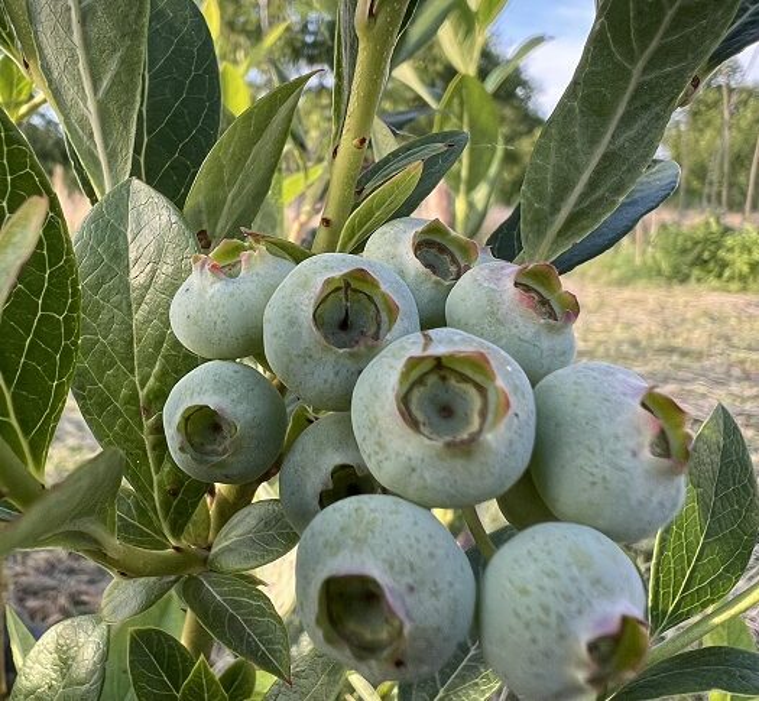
Which one is deeper in the image, the pink-tinged calyx at (451, 396) or the green leaf at (135, 338)?
Answer: the green leaf
camera to the berry stem at (479, 532) distance pls
Answer: 123 mm
Distance of the pink-tinged calyx at (451, 396) relative to the blueberry cluster at (428, 440)?
Answer: 5 mm
